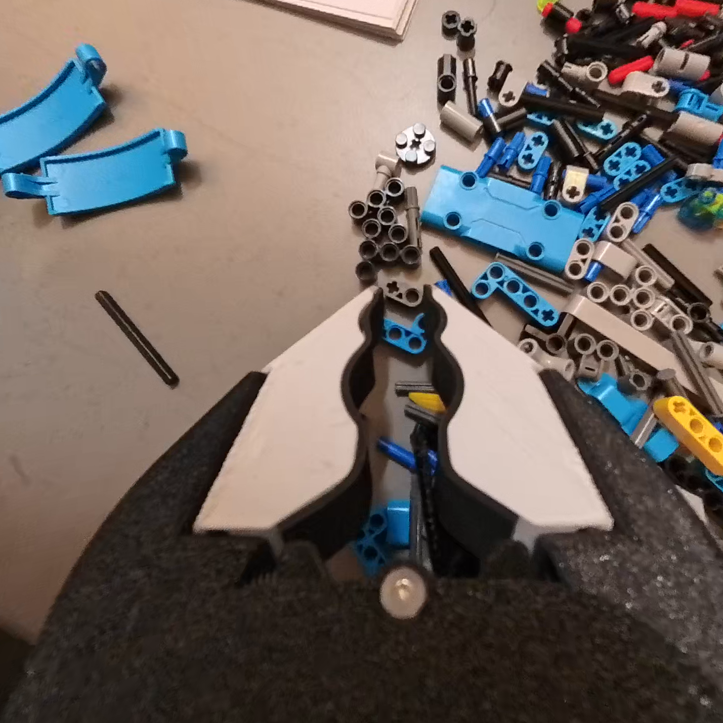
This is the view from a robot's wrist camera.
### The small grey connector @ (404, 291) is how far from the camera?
0.15 m.

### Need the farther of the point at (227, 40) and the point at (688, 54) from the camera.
The point at (227, 40).

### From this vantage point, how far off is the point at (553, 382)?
0.09 m.

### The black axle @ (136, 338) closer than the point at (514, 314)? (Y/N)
N.

